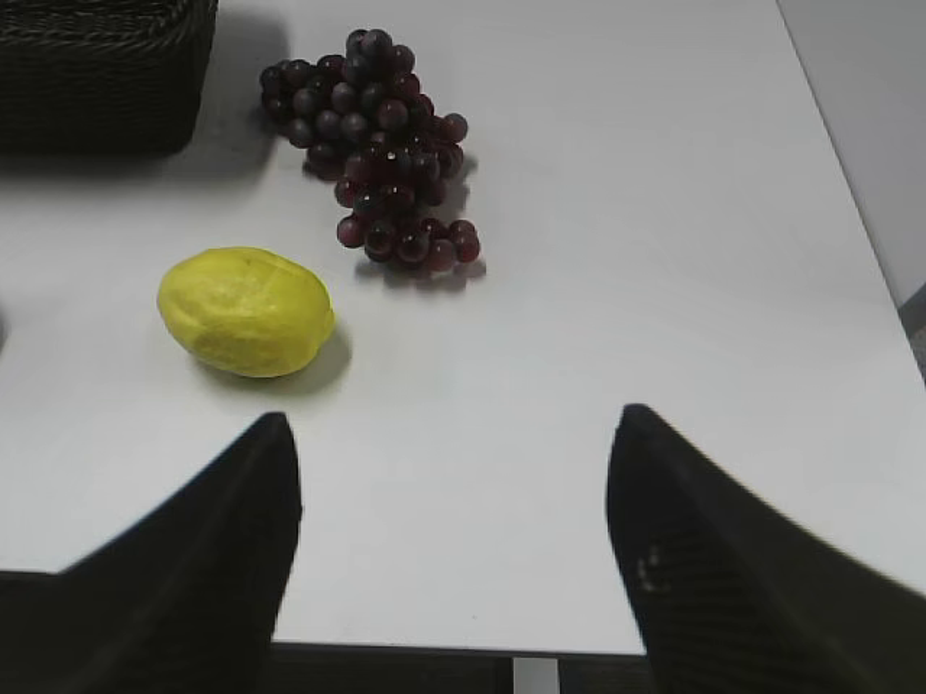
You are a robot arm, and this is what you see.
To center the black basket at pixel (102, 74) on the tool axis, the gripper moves two hundred millimetres to the left and thirty-two millimetres up.
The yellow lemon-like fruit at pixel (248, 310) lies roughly two hundred fifty-two millimetres from the fingertips.
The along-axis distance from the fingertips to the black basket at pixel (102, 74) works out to three hundred forty-two millimetres.
